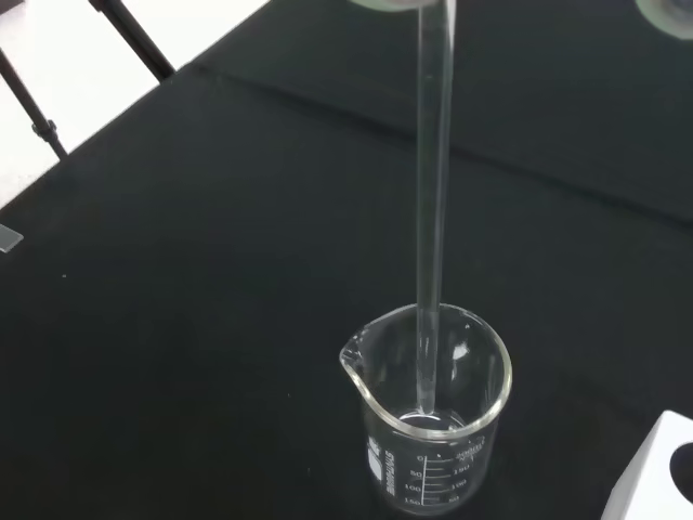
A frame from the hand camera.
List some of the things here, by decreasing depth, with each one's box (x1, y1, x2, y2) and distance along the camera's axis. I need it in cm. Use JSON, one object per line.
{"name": "black tripod", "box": [0, 49, 67, 159], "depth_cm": 110.9}
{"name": "glass beaker", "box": [340, 304, 512, 516], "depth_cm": 29.1}
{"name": "white plastic block", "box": [602, 411, 693, 520], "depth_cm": 25.8}

